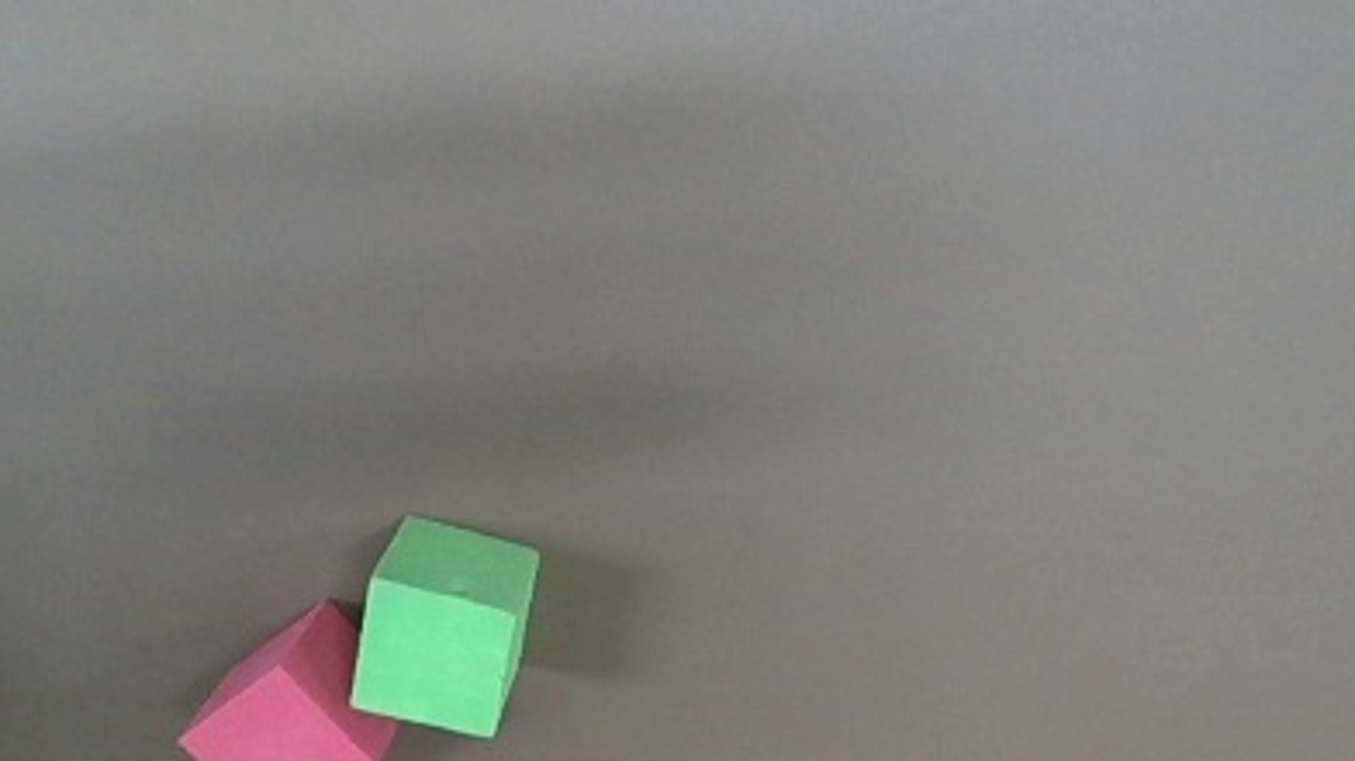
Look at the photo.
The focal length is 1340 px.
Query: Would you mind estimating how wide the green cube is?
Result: The breadth of the green cube is about 2.4in.
